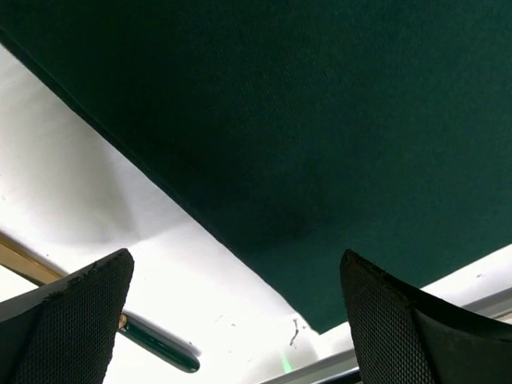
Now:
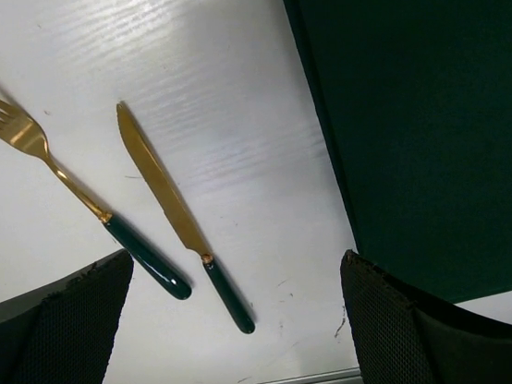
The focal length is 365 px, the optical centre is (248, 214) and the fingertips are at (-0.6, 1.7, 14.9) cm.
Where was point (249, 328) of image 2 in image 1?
[193, 366]
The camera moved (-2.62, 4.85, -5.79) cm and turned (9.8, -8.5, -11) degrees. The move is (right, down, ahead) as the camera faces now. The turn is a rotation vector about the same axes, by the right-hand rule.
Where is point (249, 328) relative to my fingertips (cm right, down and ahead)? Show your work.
In image 1: (193, 366)
Lens distortion: small
With the camera's turn undone = (193, 366) rotated by (-9.8, 8.5, 11) degrees = (209, 432)
Shift in y = 432 - 328 = 104 px
Pixels from centre = 432 - 214 = 218 px
Depth = (focal length * move down - pixels from centre * move ahead) / shift = (365 * 4.85 - 218 * (-5.79)) / 104 = (1770.25 - (-1262.22)) / 104 = 3032.47 / 104 = 29.2 cm
Right of the camera = (x - centre x) * depth / focal length = (249 - 248) * 29.2 / 365 = 0.1 cm
Down from the camera = (y - centre y) * depth / focal length = (328 - 214) * 29.2 / 365 = 9.1 cm
Offset = (right, down, depth) - fingertips = (0.1, 9.1, 29.2) - (-0.6, 1.7, 14.9) = (0.7, 7.4, 14.3) cm
Would closing now pinch that exact spot? no
